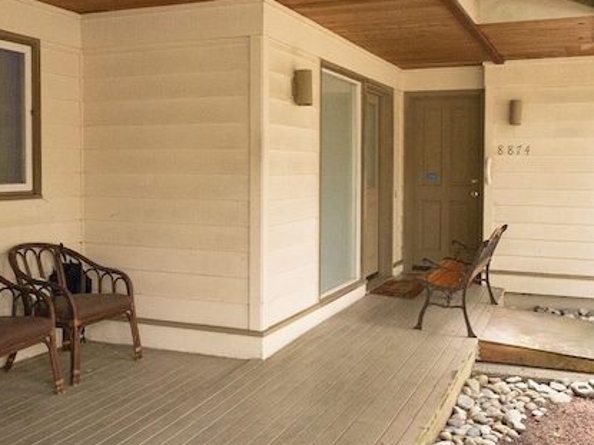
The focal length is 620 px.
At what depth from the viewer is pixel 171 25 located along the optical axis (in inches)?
174

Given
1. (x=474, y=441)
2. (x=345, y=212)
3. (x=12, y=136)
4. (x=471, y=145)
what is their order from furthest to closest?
(x=471, y=145), (x=345, y=212), (x=12, y=136), (x=474, y=441)

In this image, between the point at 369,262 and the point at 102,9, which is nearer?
the point at 102,9

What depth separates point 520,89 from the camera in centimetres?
664

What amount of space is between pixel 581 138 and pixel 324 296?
3357mm

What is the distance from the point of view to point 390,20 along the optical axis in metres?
4.76

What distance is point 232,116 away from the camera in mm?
4307

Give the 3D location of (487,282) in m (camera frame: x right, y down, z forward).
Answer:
(1.92, 0.60, 6.19)

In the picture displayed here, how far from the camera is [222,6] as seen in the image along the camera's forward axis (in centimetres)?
425

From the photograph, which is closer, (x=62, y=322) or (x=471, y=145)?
(x=62, y=322)

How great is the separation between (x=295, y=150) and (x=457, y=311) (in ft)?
7.40

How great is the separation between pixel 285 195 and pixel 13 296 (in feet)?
6.46

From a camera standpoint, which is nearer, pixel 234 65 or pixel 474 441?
pixel 474 441

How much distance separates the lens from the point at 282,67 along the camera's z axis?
14.6 ft

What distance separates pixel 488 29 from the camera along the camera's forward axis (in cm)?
516

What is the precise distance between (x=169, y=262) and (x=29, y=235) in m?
0.98

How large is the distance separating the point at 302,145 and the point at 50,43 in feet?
6.56

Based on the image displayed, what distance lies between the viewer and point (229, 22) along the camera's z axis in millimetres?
4243

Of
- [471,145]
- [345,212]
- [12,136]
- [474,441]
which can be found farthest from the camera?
[471,145]

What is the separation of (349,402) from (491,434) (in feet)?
2.78

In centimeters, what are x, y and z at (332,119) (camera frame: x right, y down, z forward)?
(33, -94, 556)

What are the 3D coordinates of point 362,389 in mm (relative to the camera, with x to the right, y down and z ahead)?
(405, 1021, 3822)

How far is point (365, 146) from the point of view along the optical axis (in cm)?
627
